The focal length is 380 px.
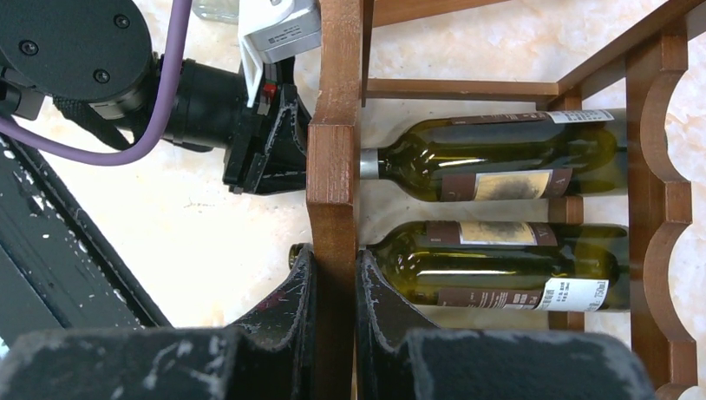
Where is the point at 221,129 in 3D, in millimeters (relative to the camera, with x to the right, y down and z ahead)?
(-92, -49, 261)

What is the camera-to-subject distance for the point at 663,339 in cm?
21.7

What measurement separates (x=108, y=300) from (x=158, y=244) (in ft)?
0.244

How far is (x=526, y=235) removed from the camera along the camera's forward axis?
0.298m

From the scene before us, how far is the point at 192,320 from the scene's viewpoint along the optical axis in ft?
1.218

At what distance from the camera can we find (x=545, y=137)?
296 mm

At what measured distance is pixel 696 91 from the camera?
0.388 meters

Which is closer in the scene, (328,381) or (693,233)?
(328,381)

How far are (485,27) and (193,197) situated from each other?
0.348m

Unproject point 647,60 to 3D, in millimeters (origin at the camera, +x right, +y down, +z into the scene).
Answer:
(191, -91, 243)

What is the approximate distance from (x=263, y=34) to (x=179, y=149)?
22.4 cm

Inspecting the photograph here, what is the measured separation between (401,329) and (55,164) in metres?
0.448

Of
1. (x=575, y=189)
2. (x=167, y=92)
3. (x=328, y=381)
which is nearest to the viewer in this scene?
(x=328, y=381)

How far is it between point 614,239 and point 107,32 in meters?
0.351

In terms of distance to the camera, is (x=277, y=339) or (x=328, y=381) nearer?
(x=277, y=339)

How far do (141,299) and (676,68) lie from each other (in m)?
0.473

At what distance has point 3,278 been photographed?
36.8 cm

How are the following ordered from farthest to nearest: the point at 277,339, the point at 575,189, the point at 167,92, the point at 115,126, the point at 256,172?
the point at 575,189, the point at 256,172, the point at 115,126, the point at 167,92, the point at 277,339

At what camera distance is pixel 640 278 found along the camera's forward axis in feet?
0.781

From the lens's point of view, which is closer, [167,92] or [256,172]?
[167,92]

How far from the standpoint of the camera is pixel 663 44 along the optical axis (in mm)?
231

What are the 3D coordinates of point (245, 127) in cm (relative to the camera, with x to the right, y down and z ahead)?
(-7.2, -4.9, 25.0)

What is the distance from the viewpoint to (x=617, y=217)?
0.375 metres
